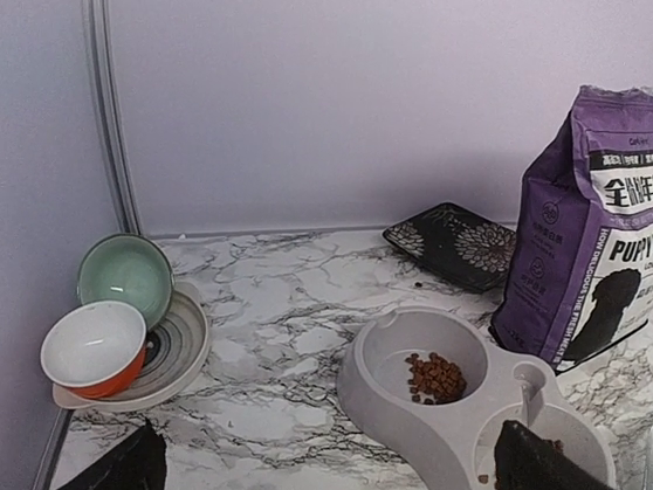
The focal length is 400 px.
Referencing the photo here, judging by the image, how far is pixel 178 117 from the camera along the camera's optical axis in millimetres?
569

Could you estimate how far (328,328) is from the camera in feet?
1.509

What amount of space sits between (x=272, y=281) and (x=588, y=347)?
406mm

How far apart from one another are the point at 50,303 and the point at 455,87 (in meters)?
0.663

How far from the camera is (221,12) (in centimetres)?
49.6

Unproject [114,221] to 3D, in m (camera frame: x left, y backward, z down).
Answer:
(0.360, -0.604, -0.040)

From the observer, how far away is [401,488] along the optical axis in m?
0.288

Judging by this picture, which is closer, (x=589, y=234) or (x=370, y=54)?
(x=589, y=234)

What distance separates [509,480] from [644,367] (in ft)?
1.554

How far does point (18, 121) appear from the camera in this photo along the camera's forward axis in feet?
1.086

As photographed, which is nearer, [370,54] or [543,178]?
[543,178]

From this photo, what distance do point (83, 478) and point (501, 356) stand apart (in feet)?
1.205

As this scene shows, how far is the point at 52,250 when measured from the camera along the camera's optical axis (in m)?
0.408

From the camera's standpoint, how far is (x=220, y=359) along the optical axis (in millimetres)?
412

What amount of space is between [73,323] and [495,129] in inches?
27.13

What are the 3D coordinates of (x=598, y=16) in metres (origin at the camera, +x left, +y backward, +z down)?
(-0.501, -0.524, -0.421)

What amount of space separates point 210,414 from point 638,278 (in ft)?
1.474

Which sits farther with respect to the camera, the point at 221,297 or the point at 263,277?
the point at 263,277

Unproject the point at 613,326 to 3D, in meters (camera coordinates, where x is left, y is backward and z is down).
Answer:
(-0.311, -0.344, 0.088)

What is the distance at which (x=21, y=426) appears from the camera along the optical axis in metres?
0.285

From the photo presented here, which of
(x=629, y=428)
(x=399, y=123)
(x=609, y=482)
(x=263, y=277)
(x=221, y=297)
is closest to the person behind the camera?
(x=609, y=482)

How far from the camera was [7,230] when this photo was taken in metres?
0.319

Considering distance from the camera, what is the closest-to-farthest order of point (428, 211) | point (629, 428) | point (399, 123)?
point (629, 428), point (399, 123), point (428, 211)
